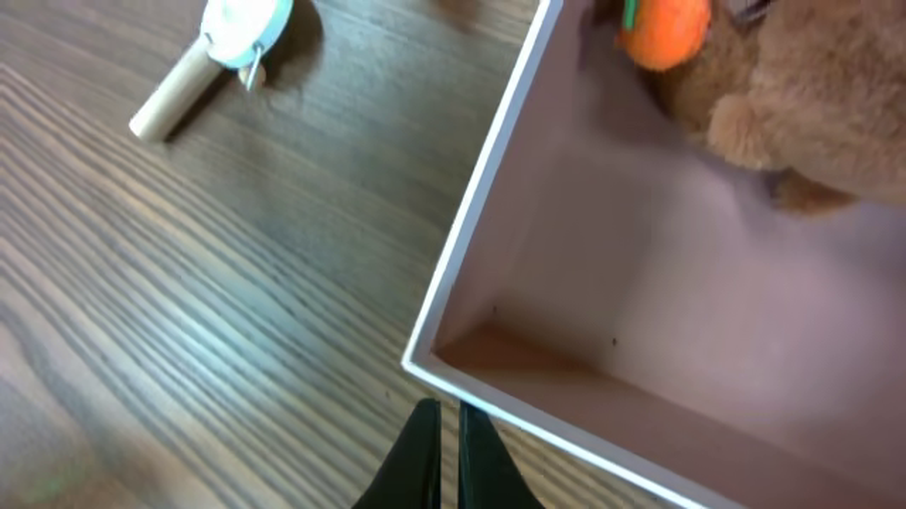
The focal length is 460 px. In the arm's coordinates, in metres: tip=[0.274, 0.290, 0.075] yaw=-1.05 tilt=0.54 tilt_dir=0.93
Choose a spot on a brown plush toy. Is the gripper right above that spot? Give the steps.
Brown plush toy: at (814, 85)
Spot straight below the gripper: (501, 354)
Offset right in the picture ≈ 0.081 m
Offset up in the picture ≈ 0.076 m
Picture right, in the arm's axes = (cos(yaw), sin(yaw)) = (cos(-1.05), sin(-1.05)) = (0.498, -0.867)
Picture up, in the arm's axes = (-sin(yaw), cos(yaw)) = (0.867, 0.498)
Move = offset right · picture right + offset up · picture up = 0.081 · (0.498, -0.867) + 0.076 · (0.867, 0.498) = (0.106, -0.032) m
Goal = tip + move = (0.274, 0.290) + (0.106, -0.032) = (0.380, 0.258) m
Distance to move = √(0.106² + (-0.032)²) = 0.111 m
Lined up (within 0.02 m)? 0.111 ≥ 0.02, so no
